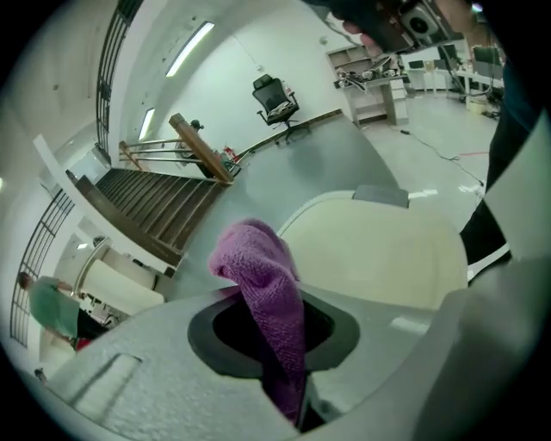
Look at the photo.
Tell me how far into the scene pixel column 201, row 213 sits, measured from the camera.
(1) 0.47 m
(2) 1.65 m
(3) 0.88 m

2

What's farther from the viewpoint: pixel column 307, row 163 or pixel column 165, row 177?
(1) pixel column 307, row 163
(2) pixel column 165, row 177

2

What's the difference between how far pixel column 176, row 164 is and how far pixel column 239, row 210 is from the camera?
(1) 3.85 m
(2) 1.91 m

2

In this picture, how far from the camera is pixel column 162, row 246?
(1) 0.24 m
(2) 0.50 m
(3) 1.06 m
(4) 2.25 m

3

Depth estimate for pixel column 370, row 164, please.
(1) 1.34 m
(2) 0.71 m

2

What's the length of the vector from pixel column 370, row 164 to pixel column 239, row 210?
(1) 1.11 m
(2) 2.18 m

1

